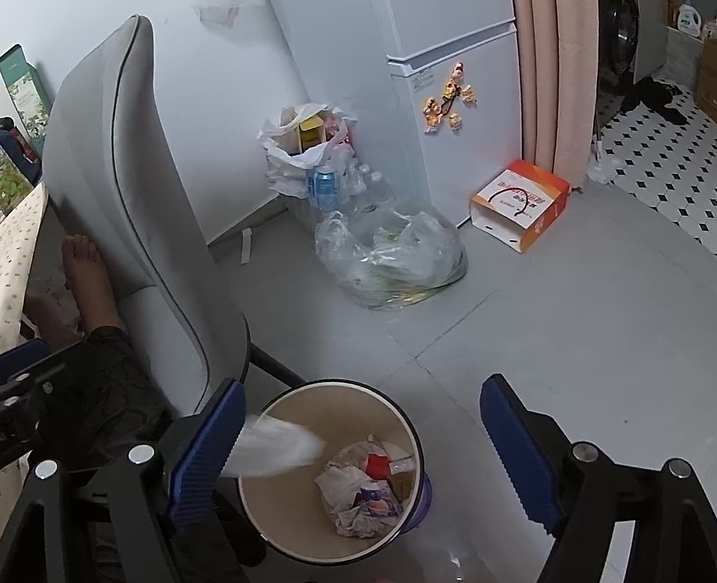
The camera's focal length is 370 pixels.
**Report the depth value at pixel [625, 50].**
101.9 cm

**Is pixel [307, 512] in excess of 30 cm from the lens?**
Yes

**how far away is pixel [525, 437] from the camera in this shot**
8.0 cm

